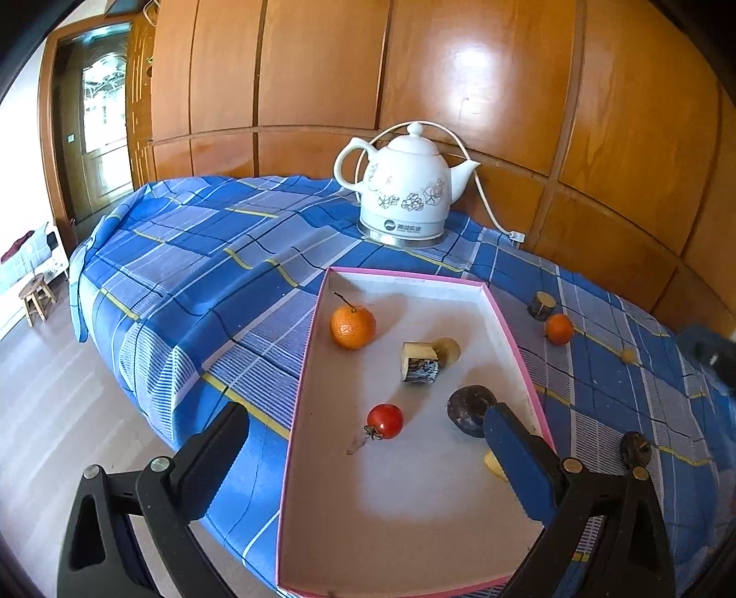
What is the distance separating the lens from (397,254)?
0.406 metres

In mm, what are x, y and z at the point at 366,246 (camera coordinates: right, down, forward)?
(1, -113, 419)

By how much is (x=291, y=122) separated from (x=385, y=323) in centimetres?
62.6

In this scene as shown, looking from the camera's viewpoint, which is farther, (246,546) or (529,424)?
(529,424)

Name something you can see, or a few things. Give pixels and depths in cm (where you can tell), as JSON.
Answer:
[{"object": "yellow fruit", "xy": [495, 465]}, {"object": "pink-rimmed tray", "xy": [414, 529], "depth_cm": 14.5}]

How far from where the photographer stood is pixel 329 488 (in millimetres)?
163

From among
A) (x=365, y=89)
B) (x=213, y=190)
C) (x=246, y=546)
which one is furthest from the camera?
(x=213, y=190)

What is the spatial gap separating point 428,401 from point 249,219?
0.451m

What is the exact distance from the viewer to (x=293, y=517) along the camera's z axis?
0.469 feet

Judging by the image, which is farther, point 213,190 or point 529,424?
point 213,190

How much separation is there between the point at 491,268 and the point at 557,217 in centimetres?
24.1

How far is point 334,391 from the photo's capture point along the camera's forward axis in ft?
0.731

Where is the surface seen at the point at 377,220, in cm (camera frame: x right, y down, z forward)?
(1.8, -15.8, 42.2)

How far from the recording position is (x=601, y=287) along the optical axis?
18.46 inches

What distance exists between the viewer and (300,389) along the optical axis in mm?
190

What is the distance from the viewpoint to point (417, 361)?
0.710 feet

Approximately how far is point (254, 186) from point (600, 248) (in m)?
0.832

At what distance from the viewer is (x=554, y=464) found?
0.063 m
